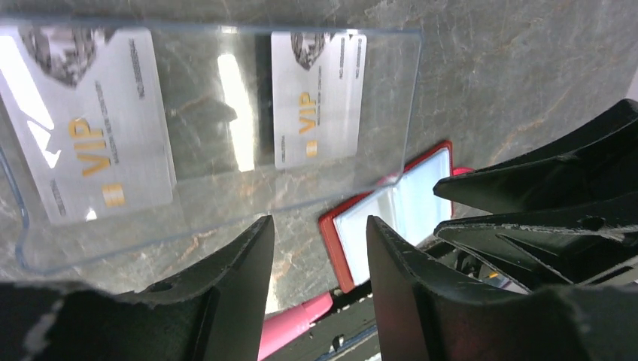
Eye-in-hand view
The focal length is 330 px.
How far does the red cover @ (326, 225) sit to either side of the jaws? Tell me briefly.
For the red cover: 0.4 centimeters to the right.
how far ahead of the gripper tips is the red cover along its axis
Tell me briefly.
6.9 centimeters.
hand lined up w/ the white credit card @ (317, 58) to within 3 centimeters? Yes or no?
yes
